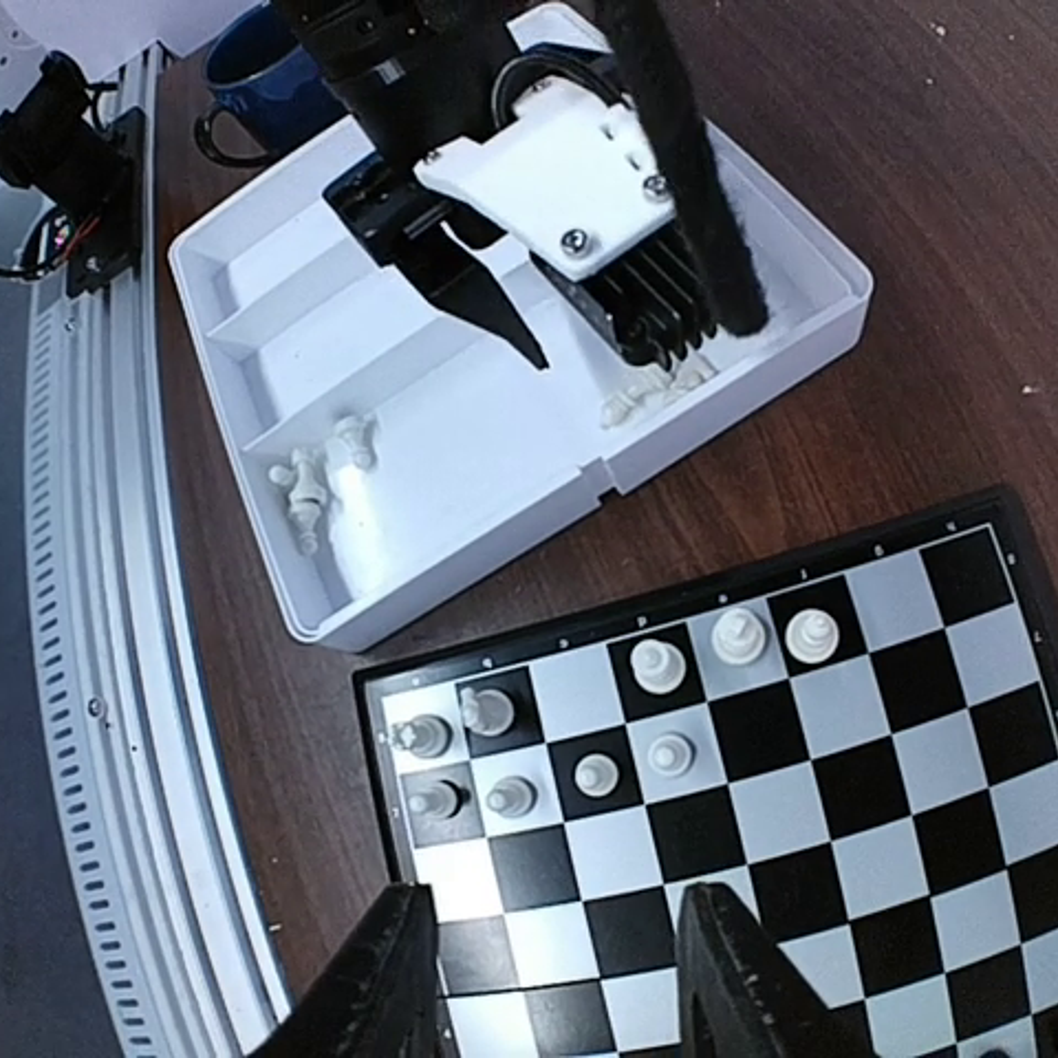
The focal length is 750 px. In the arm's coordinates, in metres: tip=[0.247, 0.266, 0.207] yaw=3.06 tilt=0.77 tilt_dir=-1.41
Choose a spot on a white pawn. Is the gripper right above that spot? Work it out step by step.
White pawn: pixel (814, 638)
Spot straight below the gripper: (669, 825)
Error right in the picture ≈ 0.056 m
Error up in the picture ≈ 0.064 m
Picture right, in the arm's axes = (cos(yaw), sin(yaw)) = (cos(3.06), sin(3.06)) = (-0.997, 0.082)
Picture up, in the arm's axes = (-sin(yaw), cos(yaw)) = (-0.082, -0.997)
Move = error right · picture right + error up · picture up = 0.056 · (-0.997, 0.082) + 0.064 · (-0.082, -0.997) = (-0.061, -0.059) m
Goal = tip + move = (0.247, 0.266) + (-0.061, -0.059) = (0.186, 0.207) m
Distance to move = √((-0.061)² + (-0.059)²) = 0.085 m
Lined up (within 0.02 m)? 0.085 ≥ 0.02, so no
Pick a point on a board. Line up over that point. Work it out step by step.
Board: pixel (898, 803)
Spot straight below the gripper: (669, 825)
Error right in the picture ≈ 0.084 m
Error up in the picture ≈ 0.001 m
Picture right, in the arm's axes = (cos(yaw), sin(yaw)) = (cos(3.06), sin(3.06)) = (-0.997, 0.082)
Picture up, in the arm's axes = (-sin(yaw), cos(yaw)) = (-0.082, -0.997)
Move = error right · picture right + error up · picture up = 0.084 · (-0.997, 0.082) + 0.001 · (-0.082, -0.997) = (-0.084, 0.006) m
Goal = tip + move = (0.247, 0.266) + (-0.084, 0.006) = (0.163, 0.272) m
Distance to move = √((-0.084)² + 0.006²) = 0.084 m
Lined up already (within 0.02 m)? 0.084 ≥ 0.02, so no
